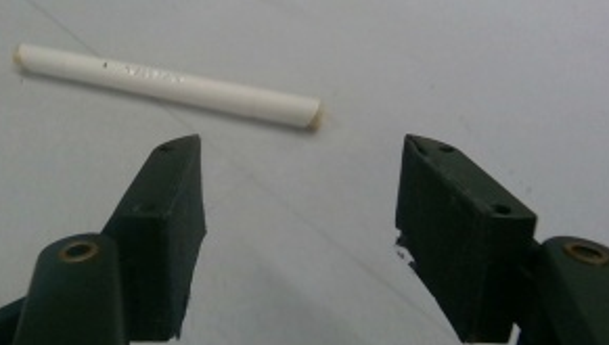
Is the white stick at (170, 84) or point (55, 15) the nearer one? The white stick at (170, 84) is nearer the lens.
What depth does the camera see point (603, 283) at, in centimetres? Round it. Estimated at 7 cm.
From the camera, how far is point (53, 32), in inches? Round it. Point (53, 32) sits about 9 in away.
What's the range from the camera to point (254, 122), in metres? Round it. About 0.20 m from the camera.
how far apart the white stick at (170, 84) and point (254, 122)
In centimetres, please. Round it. It comes to 4 cm.
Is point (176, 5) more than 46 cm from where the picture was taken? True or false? false
